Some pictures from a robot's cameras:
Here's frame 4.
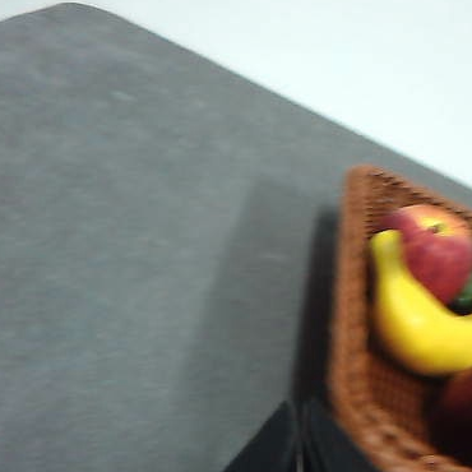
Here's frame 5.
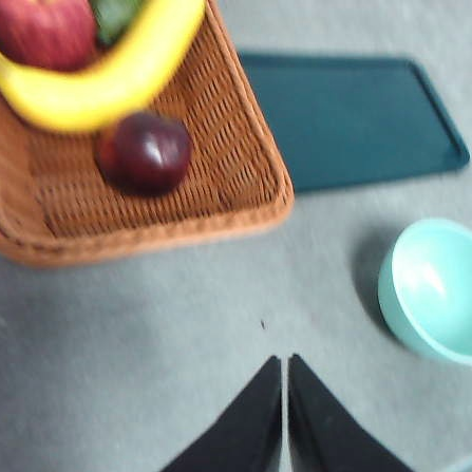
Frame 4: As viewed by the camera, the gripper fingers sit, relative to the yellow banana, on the left.
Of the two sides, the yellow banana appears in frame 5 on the left.
